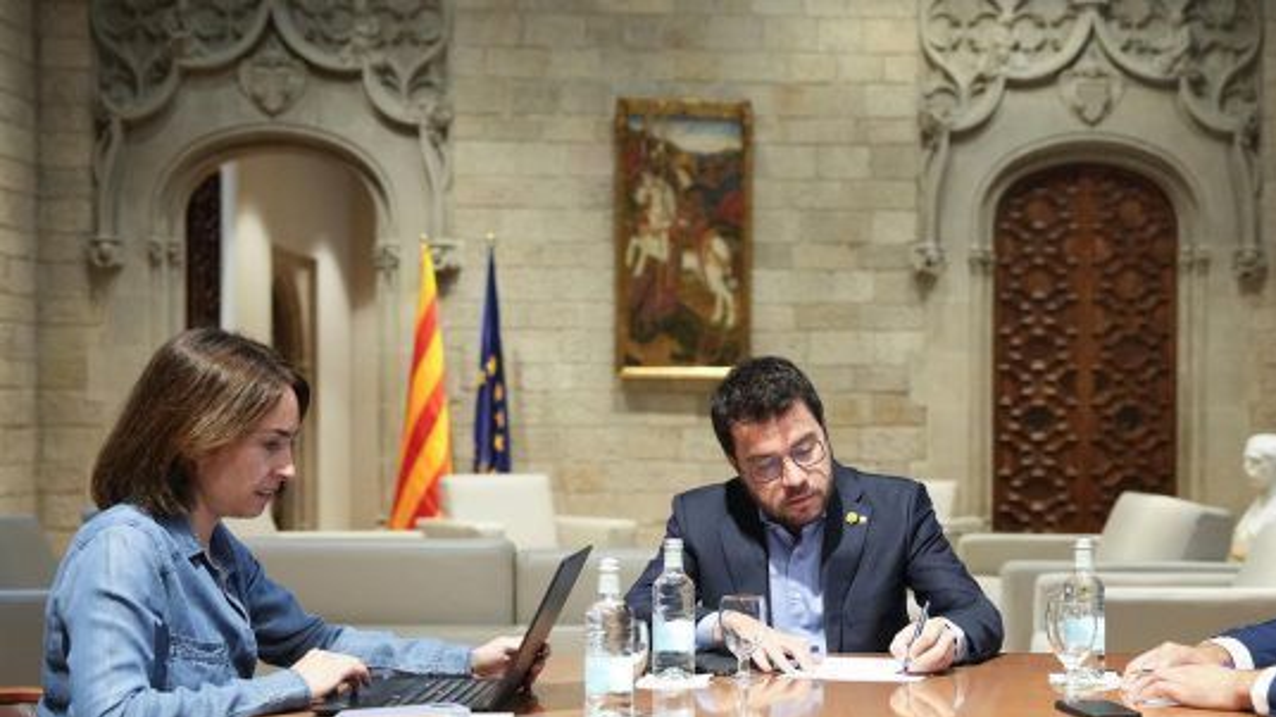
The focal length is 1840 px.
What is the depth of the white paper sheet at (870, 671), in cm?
329.3
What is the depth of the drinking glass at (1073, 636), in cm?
291.6
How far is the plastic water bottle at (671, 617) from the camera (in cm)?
318.6
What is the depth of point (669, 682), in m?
3.131
